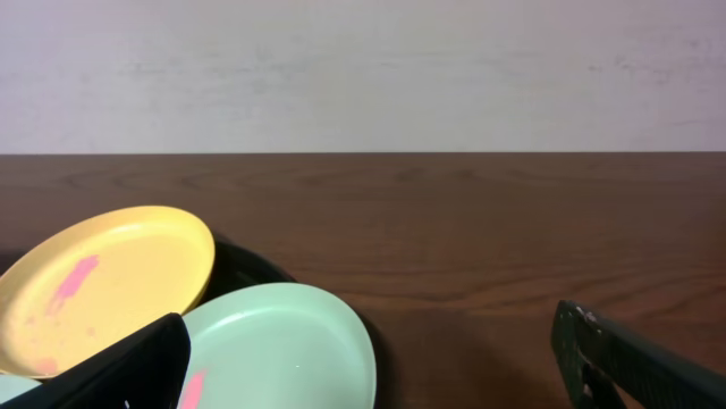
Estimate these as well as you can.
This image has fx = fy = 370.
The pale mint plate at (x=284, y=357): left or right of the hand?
left

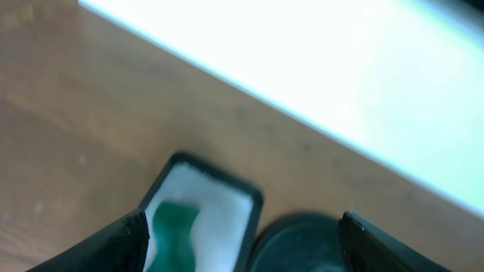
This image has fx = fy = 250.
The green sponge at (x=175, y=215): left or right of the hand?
left

